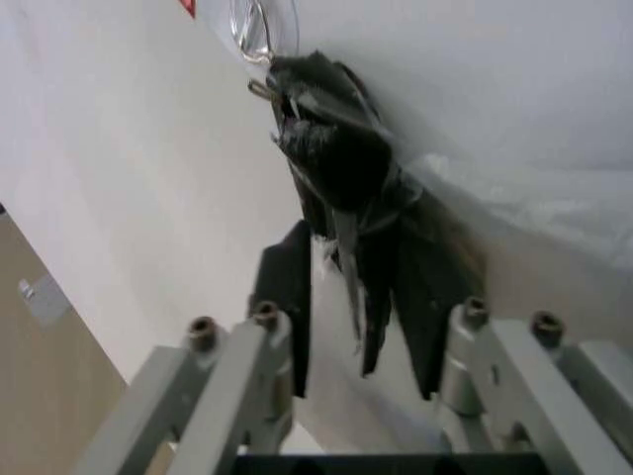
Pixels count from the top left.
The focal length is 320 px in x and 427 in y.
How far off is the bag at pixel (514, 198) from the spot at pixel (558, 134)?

1.9 cm

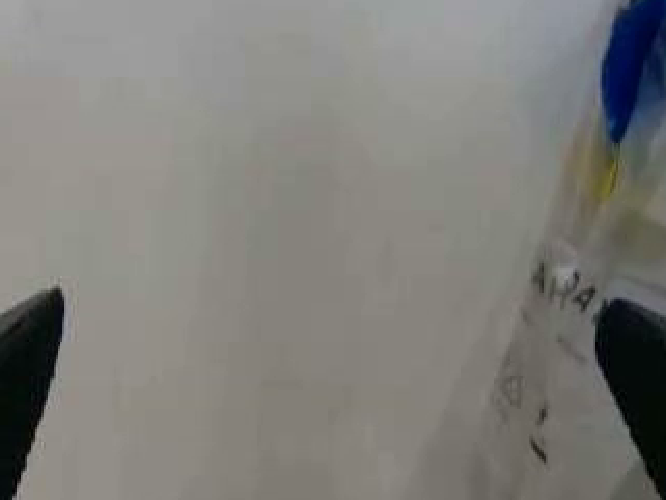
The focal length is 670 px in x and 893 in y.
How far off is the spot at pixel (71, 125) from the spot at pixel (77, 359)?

13.7 cm

